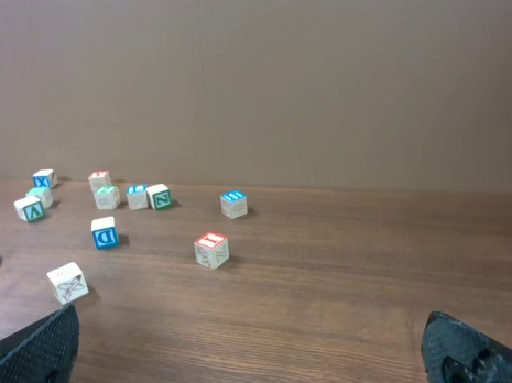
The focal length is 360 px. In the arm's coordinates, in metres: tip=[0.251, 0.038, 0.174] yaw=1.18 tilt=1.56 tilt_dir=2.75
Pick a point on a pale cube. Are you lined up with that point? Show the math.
Pale cube: pixel (211, 243)
Going straight down, the gripper lands: below the picture
Gap right in the picture ≈ -0.055 m
Gap up in the picture ≈ 0.284 m
Picture right, in the arm's axes = (cos(yaw), sin(yaw)) = (cos(1.18), sin(1.18)) = (0.381, 0.925)
Picture up, in the arm's axes = (-sin(yaw), cos(yaw)) = (-0.925, 0.381)
Move = gap right × picture right + gap up × picture up = -0.055 × (0.381, 0.925) + 0.284 × (-0.925, 0.381) = (-0.284, 0.057) m
Goal = tip + move = (0.251, 0.038) + (-0.284, 0.057) = (-0.033, 0.095) m
Distance to move = √((-0.284)² + 0.057²) = 0.290 m
Lined up (within 0.02 m)? 0.290 ≥ 0.02, so no
